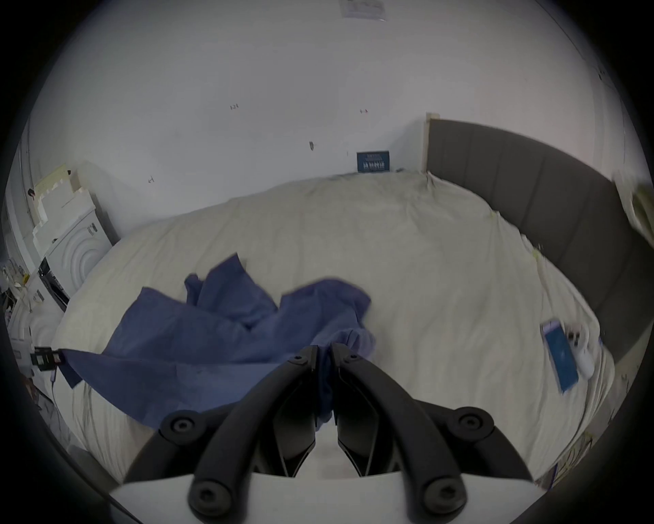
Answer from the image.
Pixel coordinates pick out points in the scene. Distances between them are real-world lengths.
distance from the spot at pixel (449, 326) to the spot at pixel (246, 193): 1.046 m
distance from camera to the spot at pixel (193, 309): 0.309 m
camera proximity the spot at pixel (449, 326) vs the spot at pixel (315, 224): the spot at pixel (449, 326)
the spot at pixel (246, 193) distance from viewpoint: 0.946 m
measured depth of the spot at pixel (213, 333): 0.277 m
the spot at pixel (243, 352) depth value: 0.252 m
camera-to-spot at pixel (341, 165) distance: 0.921 m
